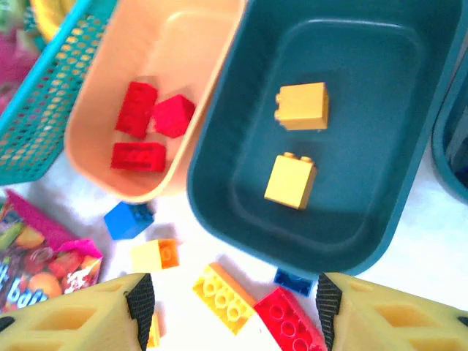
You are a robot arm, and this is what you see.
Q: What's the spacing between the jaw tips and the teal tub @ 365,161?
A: roughly 204 mm
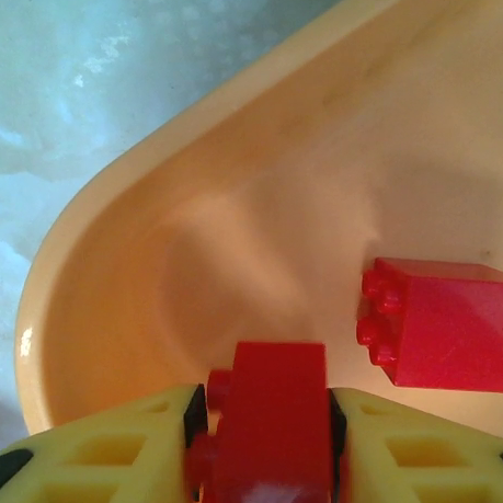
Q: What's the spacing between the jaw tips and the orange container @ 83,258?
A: roughly 49 mm
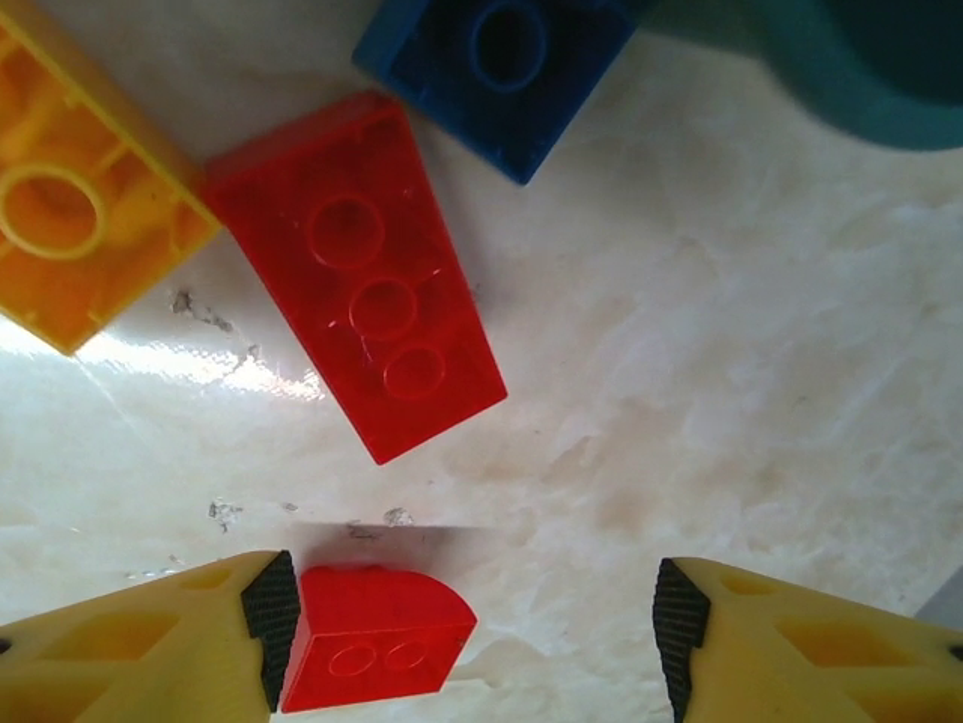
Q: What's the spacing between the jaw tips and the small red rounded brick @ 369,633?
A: roughly 72 mm
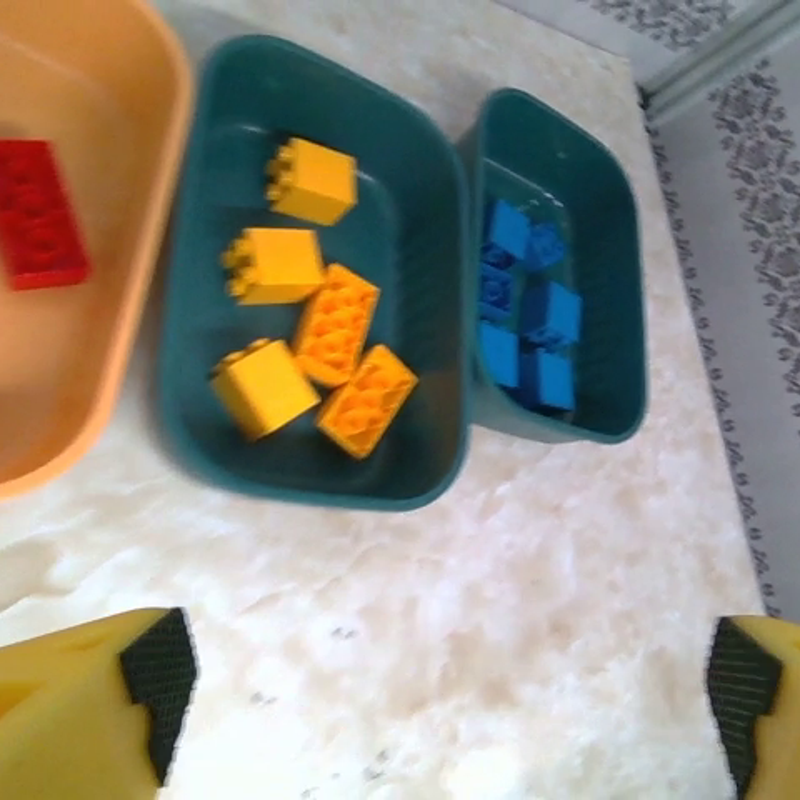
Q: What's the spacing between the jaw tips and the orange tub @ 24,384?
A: roughly 278 mm
